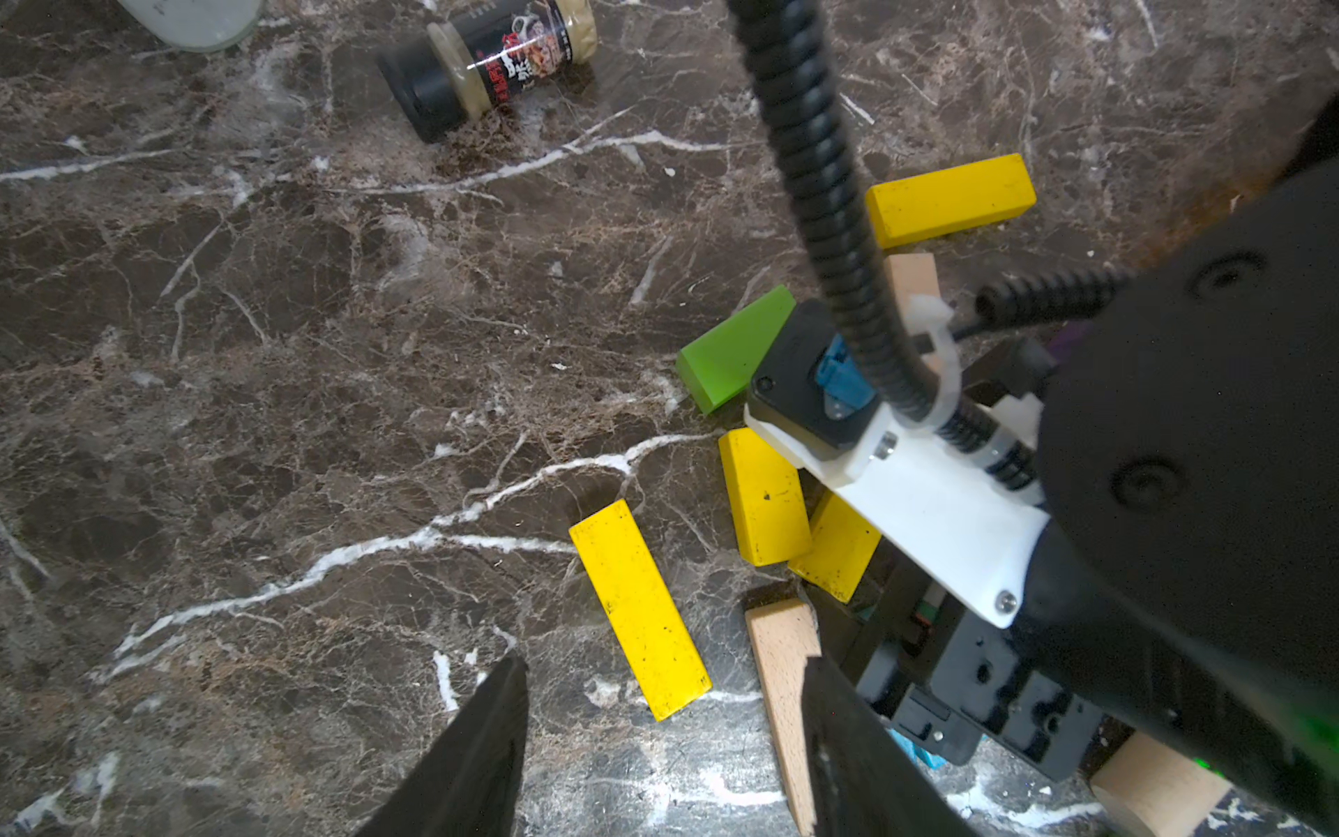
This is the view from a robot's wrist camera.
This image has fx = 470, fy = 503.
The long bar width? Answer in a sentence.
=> The span of the long bar from edge to edge is 2.9 cm.
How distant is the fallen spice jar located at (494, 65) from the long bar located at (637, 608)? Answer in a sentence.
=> The direct distance between the long bar and the fallen spice jar works out to 25.6 cm.
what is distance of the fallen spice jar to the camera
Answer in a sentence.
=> The range from the camera to the fallen spice jar is 23.3 cm.
